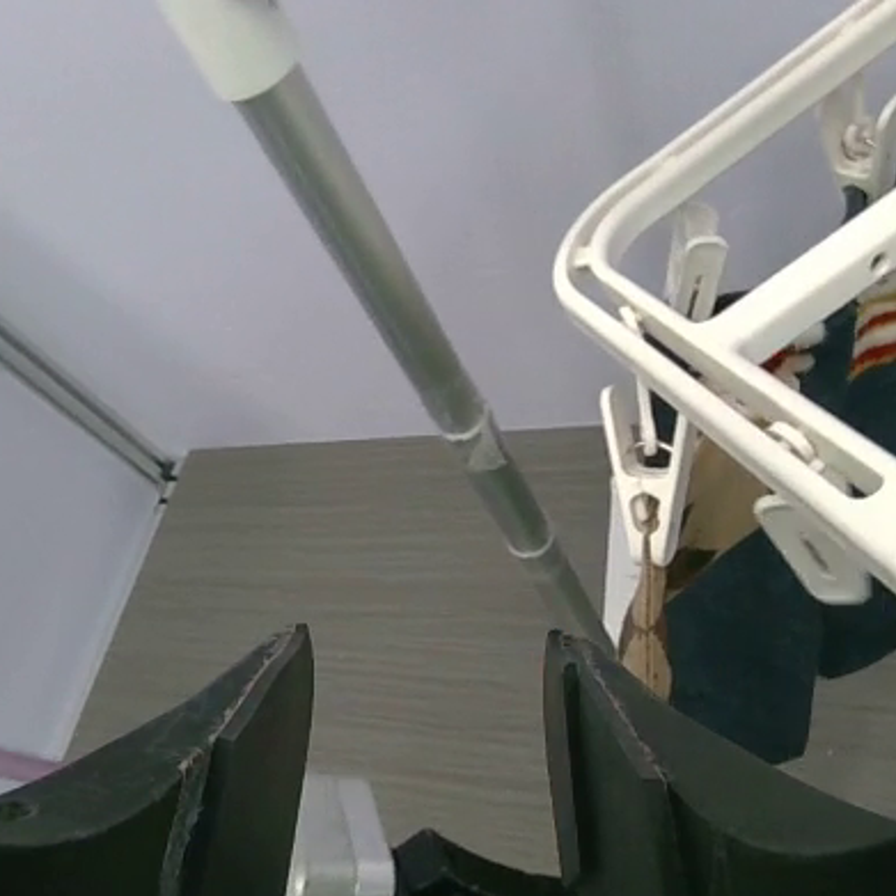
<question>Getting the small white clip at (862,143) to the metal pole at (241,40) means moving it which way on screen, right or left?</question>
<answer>Left</answer>
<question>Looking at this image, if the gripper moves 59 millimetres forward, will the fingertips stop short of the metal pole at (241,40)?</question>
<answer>Yep</answer>
